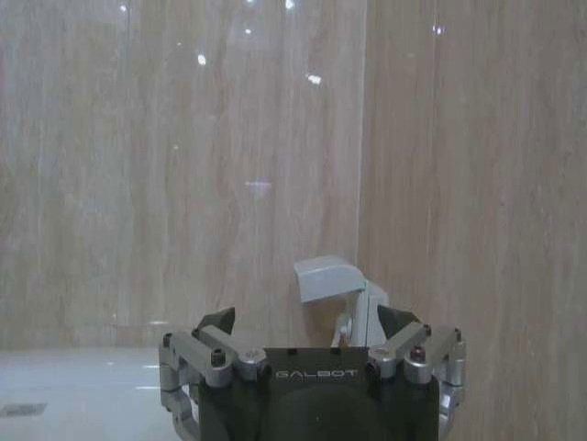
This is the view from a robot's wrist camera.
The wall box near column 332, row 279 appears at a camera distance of 480 millimetres.
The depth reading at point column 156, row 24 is 575 millimetres.
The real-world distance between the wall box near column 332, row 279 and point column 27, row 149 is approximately 575 millimetres.
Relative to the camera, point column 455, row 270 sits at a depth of 353 millimetres.
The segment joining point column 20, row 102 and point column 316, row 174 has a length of 553 millimetres.
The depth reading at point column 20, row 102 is 533 millimetres.
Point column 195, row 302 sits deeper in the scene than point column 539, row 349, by 322 millimetres.
